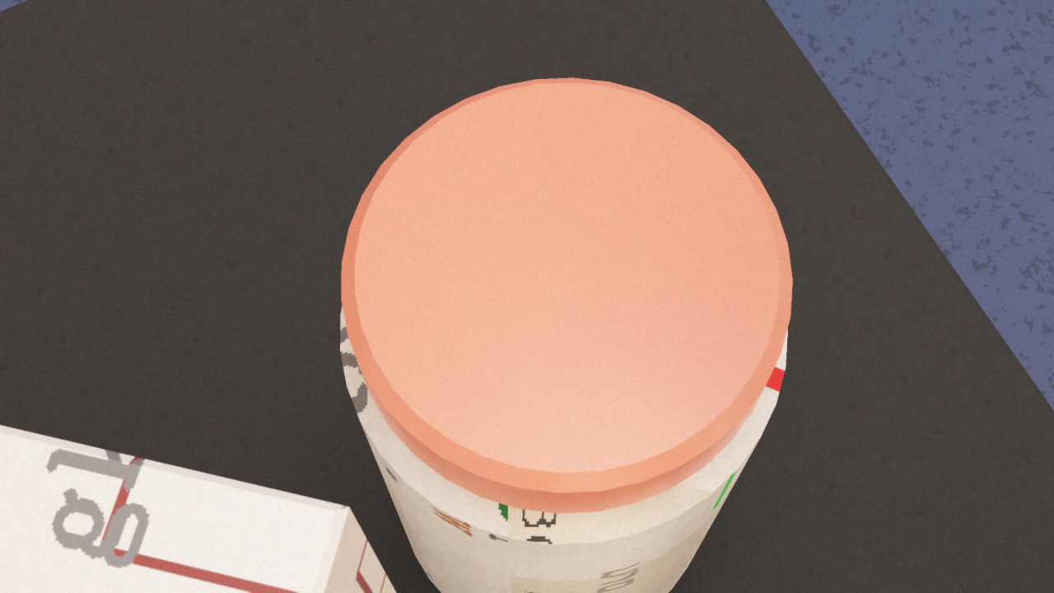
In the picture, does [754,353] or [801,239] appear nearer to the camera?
[754,353]

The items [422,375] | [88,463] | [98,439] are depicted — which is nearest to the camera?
[88,463]

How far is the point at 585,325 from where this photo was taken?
0.168 m

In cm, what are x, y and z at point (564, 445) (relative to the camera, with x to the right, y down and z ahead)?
(0.5, 1.8, 16.2)

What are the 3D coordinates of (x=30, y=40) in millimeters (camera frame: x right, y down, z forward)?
(-123, -63, 325)

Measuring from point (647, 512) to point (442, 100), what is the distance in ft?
0.541

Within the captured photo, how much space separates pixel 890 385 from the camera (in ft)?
0.952

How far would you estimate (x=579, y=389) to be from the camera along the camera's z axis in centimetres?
16.4

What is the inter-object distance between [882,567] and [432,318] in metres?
0.147

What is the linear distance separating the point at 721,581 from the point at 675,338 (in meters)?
0.122

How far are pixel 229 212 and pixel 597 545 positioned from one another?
0.524 ft

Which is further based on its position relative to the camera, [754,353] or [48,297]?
[48,297]

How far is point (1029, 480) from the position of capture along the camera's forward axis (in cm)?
28.2

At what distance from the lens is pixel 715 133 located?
18.0cm

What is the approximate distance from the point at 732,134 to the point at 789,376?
6.2 centimetres

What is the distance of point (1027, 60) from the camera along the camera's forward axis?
1.129 m

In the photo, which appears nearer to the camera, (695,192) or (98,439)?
(695,192)

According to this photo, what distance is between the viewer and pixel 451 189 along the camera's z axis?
175 mm

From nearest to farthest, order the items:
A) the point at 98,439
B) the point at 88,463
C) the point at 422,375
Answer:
the point at 88,463 → the point at 422,375 → the point at 98,439

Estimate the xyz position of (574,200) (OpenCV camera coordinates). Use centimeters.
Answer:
(0.6, -1.3, 17.5)

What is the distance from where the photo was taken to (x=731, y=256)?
17.1cm

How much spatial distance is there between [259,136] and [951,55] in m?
0.937

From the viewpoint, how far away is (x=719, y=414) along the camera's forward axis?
6.42 inches
